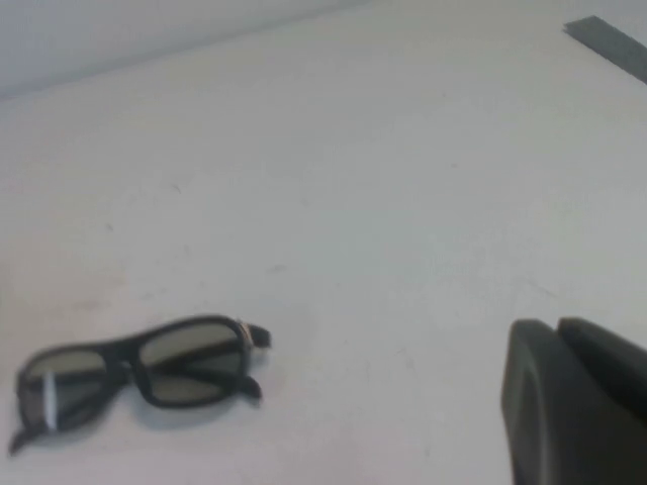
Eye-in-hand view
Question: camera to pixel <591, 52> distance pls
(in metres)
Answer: 0.563 metres.

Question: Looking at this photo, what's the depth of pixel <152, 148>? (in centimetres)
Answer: Depth: 64.1 centimetres.

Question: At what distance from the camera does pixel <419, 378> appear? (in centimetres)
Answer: Pixel <419, 378> sits about 33.0 centimetres away.

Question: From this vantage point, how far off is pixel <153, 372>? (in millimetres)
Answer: Pixel <153, 372> sits about 367 millimetres away.

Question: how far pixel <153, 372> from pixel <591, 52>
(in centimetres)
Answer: 47.3 centimetres

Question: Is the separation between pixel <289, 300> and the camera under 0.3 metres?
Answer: No.

